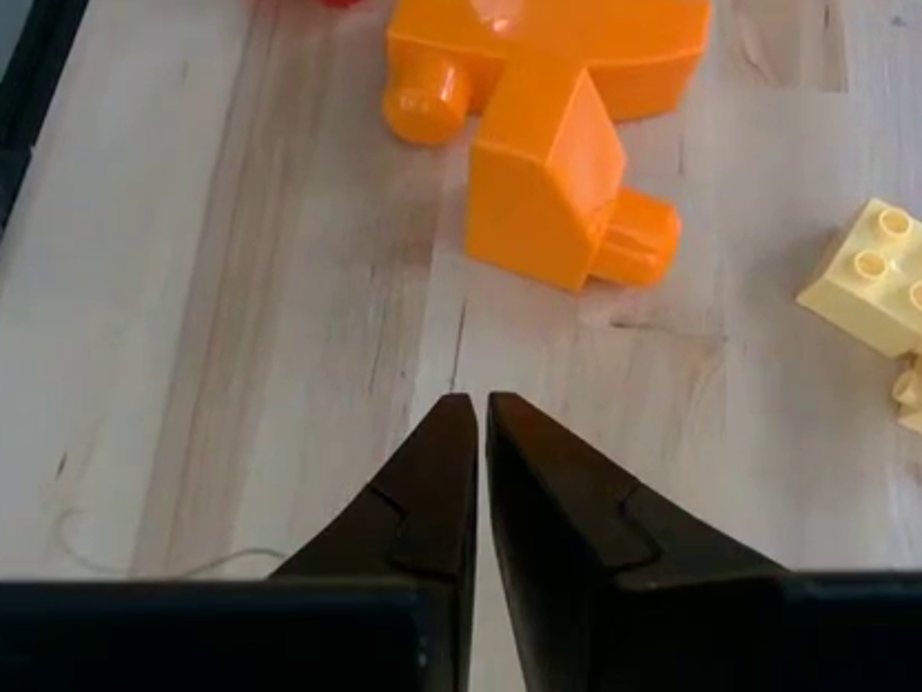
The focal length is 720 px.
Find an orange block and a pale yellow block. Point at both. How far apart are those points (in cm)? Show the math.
Orange block: at (597, 45), depth ≈ 21.4 cm
Pale yellow block: at (894, 269), depth ≈ 19.8 cm
Offset in the image plane ≈ 10.4 cm
Depth offset = 21.4 - 19.8 = 1.6 cm
Straight-line distance = sqrt(offset in the image plane^2 + depth offset^2) = sqrt(10.4^2 + 1.6^2) = 10.5 cm
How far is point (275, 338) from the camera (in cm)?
21.8
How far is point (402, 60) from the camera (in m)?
0.222
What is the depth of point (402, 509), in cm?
6.9
